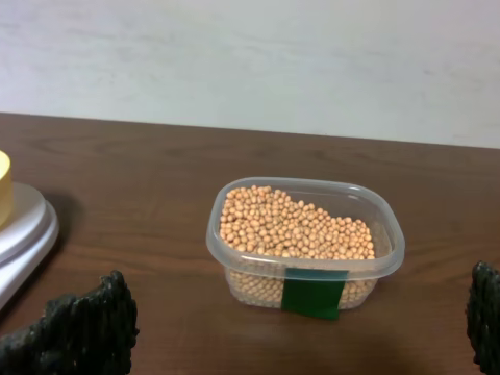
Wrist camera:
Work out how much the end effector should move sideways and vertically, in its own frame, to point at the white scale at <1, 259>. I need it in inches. In the gripper's frame, pointing the fingers straight at the white scale at <1, 259> calls for a shift of 9.3 in to the left and 3.7 in down.
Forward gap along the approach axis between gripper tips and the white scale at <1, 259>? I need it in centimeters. Moving straight along its axis, the tool tip reaches the level of the white scale at <1, 259> after 14.6 cm.
